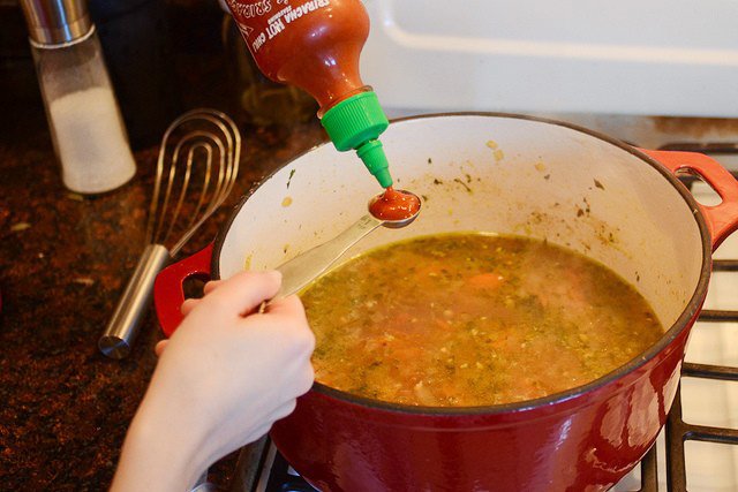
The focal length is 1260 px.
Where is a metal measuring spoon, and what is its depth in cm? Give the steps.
Pixel: (337, 248)
Opposite edges: (269, 301), (416, 196)
Size in the image = √((416 − 269)² + (301 − 196)²) = 181 px
Physical size ≈ 10.0 cm
Depth = focal length × physical size ÷ size in the image = 1260 × 10.0 ÷ 181 = 69.6 cm
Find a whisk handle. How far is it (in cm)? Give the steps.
Pixel: (133, 303)
Opposite edges: (108, 356), (159, 244)
Size in the image = √((159 − 108)² + (356 − 244)²) = 123 px
Physical size ≈ 8.2 cm
Depth = focal length × physical size ÷ size in the image = 1260 × 8.2 ÷ 123 = 84.0 cm
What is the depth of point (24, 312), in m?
0.872
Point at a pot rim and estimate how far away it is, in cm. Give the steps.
Pixel: (560, 395)
Opposite edges: (215, 278), (706, 281)
Size in the image = √((706 − 215)² + (281 − 278)²) = 491 px
Physical size ≈ 24.2 cm
Depth = focal length × physical size ÷ size in the image = 1260 × 24.2 ÷ 491 = 62.1 cm
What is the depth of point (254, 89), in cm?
101.2
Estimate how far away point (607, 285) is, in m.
0.843
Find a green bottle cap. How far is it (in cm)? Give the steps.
Pixel: (360, 131)
Opposite edges: (344, 100), (389, 186)
Size in the image = √((389 − 344)² + (186 − 100)²) = 97 px
Physical size ≈ 5.2 cm
Depth = focal length × physical size ÷ size in the image = 1260 × 5.2 ÷ 97 = 67.5 cm
